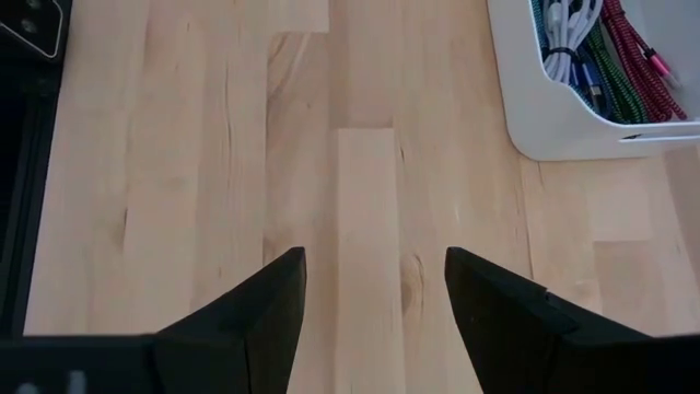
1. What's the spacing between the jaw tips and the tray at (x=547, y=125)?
I estimate 17.0 centimetres.
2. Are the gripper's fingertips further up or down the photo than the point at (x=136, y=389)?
In the photo, the gripper's fingertips appear further up.
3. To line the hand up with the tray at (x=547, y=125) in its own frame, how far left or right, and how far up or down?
You'd move 11.3 centimetres right and 2.2 centimetres up.
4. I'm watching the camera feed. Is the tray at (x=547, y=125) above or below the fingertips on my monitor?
In the shot, the tray at (x=547, y=125) is above the fingertips.
